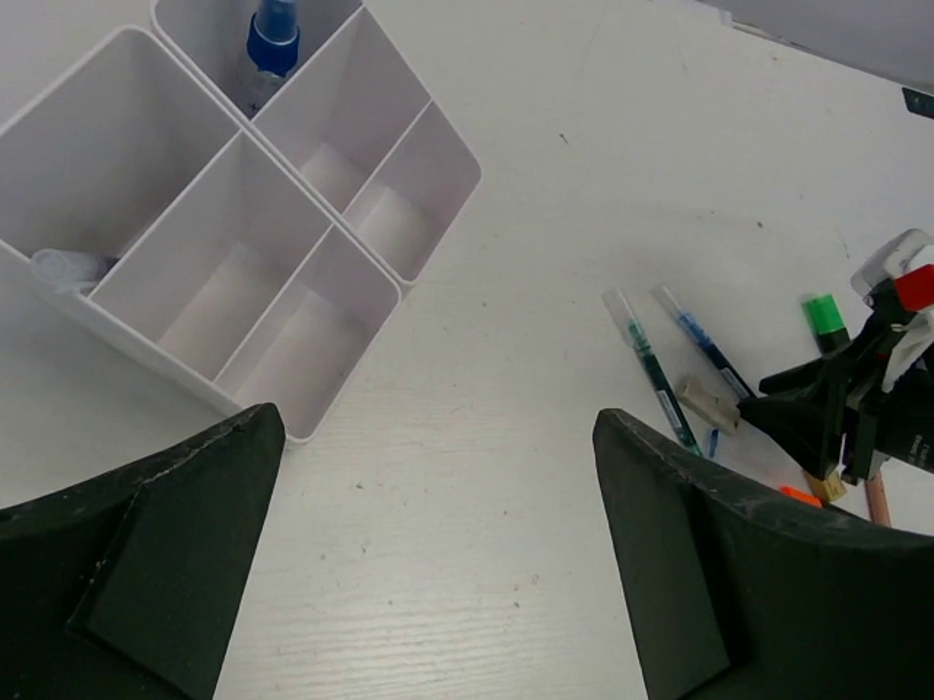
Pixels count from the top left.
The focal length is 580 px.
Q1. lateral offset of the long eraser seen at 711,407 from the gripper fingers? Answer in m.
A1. 0.196 meters right

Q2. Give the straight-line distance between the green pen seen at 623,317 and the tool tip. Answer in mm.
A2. about 316 millimeters

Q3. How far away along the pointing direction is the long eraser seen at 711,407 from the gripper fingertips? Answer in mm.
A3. about 161 millimeters

